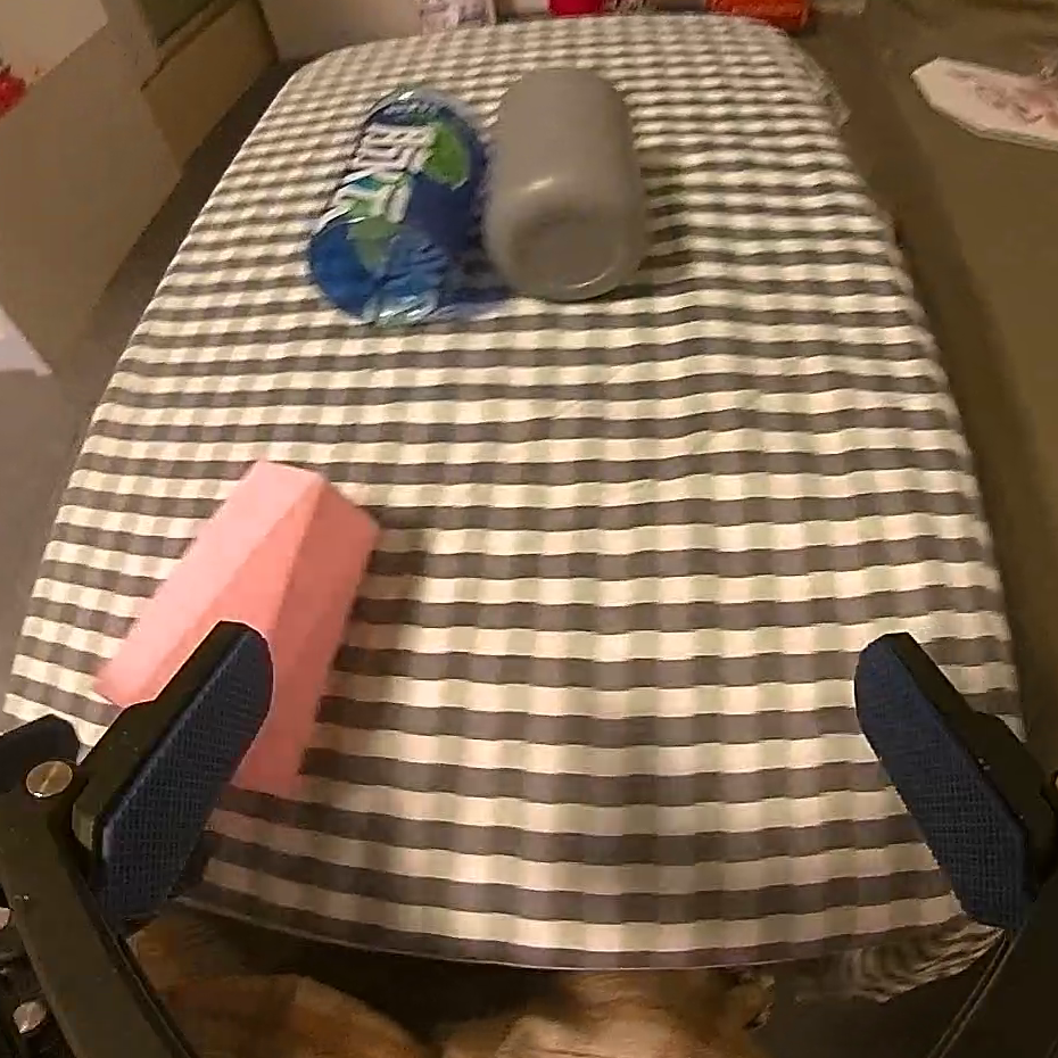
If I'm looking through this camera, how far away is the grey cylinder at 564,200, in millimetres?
The camera is 266 millimetres from the grey cylinder at 564,200.
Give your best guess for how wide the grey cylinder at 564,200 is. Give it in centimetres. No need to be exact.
My estimate is 6 centimetres.
